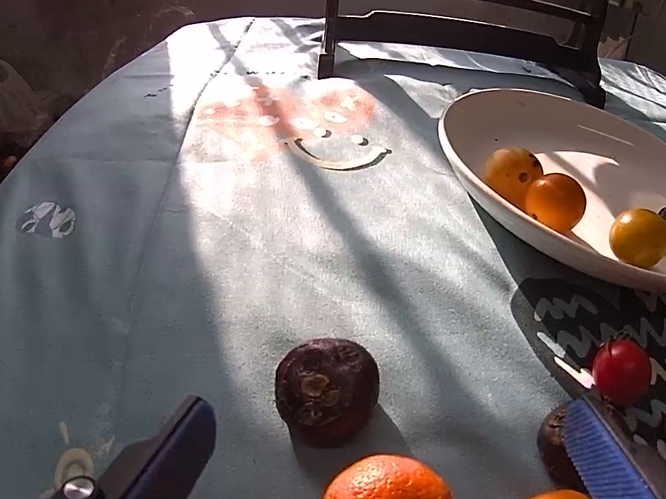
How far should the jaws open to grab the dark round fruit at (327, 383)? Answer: about 40 mm
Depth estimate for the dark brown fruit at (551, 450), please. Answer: about 155 mm
